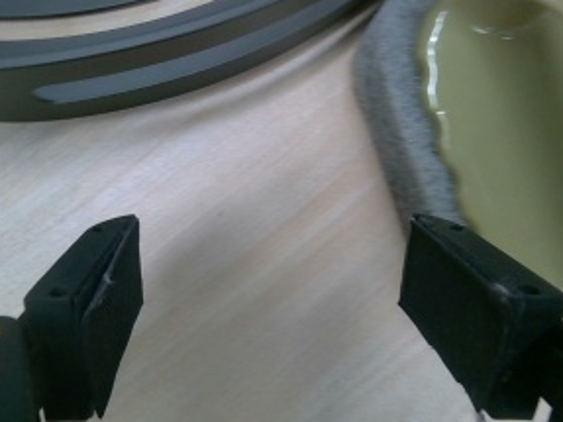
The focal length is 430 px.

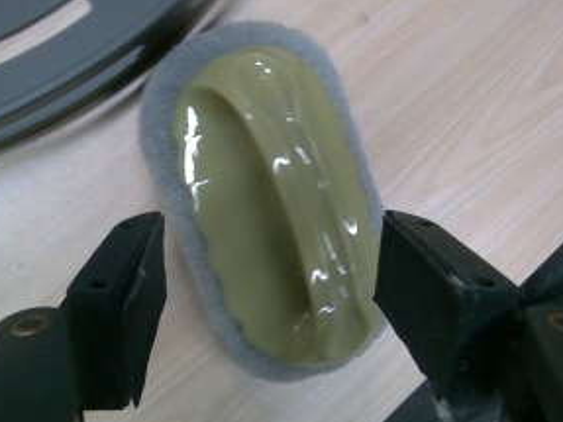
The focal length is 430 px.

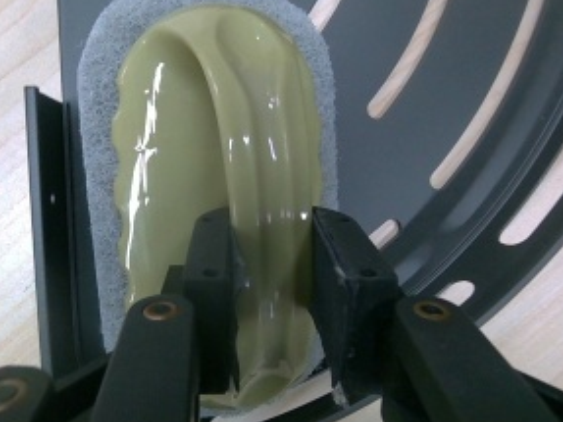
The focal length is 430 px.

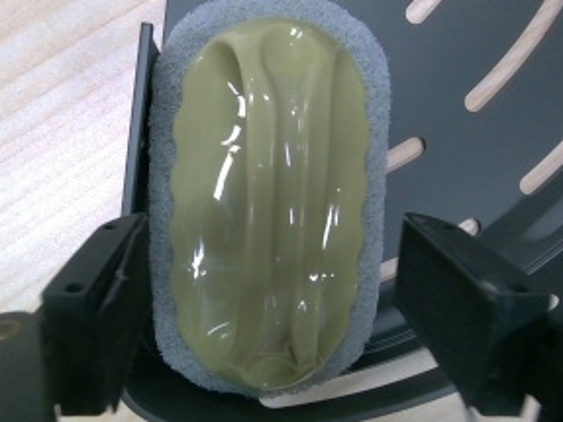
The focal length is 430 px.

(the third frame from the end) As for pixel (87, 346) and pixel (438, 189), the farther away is pixel (438, 189).
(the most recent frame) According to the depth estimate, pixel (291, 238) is 10.3cm from the camera.
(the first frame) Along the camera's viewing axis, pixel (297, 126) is 15.2cm out.
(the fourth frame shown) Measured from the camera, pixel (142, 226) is 9.0cm away.
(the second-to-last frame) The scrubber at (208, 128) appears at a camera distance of 9.7cm.
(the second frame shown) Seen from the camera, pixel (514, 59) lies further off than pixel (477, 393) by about 14.3cm.
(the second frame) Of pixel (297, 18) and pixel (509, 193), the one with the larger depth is pixel (509, 193).
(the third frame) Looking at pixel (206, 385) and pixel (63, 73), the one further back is pixel (63, 73).
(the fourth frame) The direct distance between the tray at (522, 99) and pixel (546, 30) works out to 2.7cm.
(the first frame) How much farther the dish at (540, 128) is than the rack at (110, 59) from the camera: 3.4cm.
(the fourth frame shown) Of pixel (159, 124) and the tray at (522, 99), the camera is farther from the tray at (522, 99).
